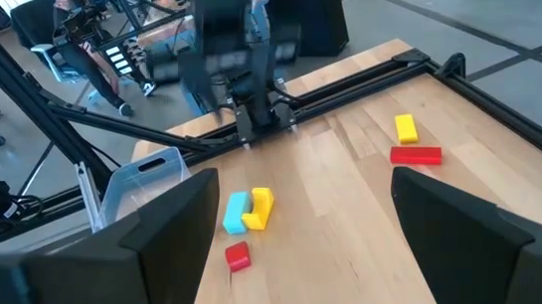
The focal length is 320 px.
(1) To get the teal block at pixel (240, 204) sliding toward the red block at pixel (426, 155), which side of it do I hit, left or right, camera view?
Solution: Left
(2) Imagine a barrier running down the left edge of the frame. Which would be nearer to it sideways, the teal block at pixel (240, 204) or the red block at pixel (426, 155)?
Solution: The teal block
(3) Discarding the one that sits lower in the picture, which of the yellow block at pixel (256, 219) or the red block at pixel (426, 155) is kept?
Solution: The red block
